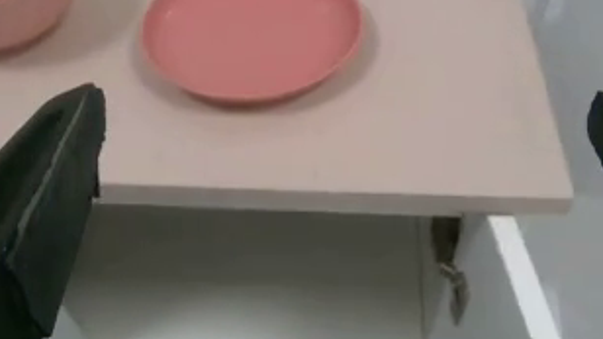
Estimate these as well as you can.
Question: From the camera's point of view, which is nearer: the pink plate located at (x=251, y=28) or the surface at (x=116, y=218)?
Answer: The pink plate located at (x=251, y=28)

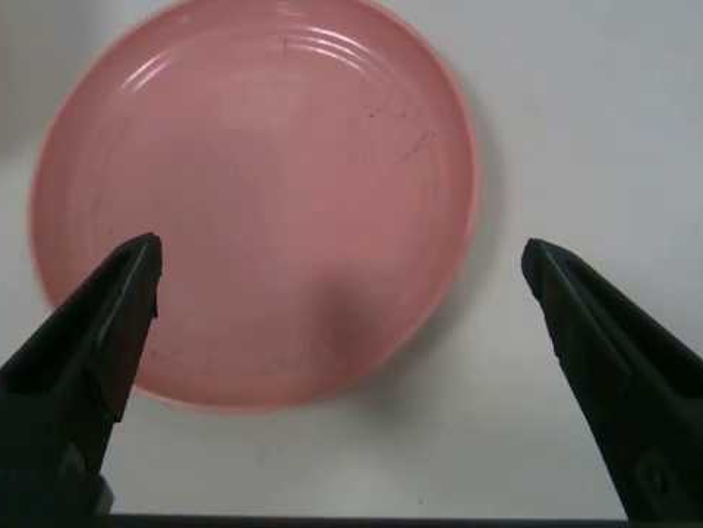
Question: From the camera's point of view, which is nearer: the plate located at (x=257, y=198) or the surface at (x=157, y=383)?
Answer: The surface at (x=157, y=383)

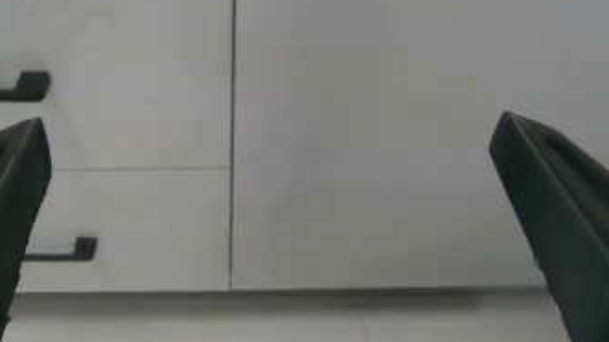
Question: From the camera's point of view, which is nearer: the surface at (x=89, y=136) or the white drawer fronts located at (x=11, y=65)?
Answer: The white drawer fronts located at (x=11, y=65)

